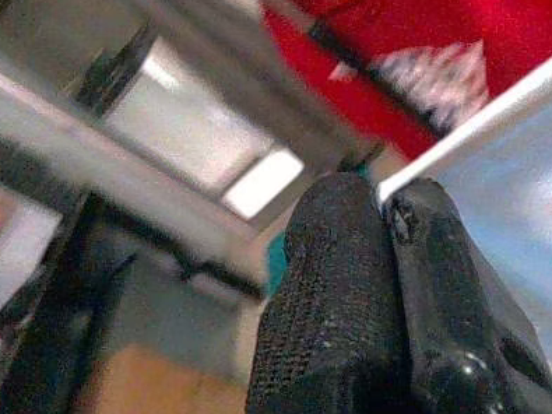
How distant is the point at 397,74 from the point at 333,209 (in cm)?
63.4

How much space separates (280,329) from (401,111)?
693 millimetres

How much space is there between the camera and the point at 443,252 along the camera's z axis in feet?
0.216

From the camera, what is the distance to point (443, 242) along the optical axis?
67 mm

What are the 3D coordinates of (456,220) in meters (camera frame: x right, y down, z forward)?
(0.023, 0.002, 0.073)

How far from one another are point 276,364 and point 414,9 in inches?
22.42

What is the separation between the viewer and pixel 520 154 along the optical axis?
0.292ft

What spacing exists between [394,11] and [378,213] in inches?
21.97

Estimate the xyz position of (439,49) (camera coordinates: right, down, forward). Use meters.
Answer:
(0.180, -0.173, 0.604)

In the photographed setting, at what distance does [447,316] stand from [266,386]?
20 millimetres

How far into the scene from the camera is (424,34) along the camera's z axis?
1.941 feet

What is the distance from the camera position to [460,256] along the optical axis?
0.213 feet

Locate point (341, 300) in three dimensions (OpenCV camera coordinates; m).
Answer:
(0.007, 0.010, 0.063)

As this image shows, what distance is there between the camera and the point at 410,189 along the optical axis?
79 mm

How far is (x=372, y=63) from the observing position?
683 mm

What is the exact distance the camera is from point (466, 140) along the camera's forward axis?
88 mm

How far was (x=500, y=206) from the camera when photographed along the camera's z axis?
0.098 meters
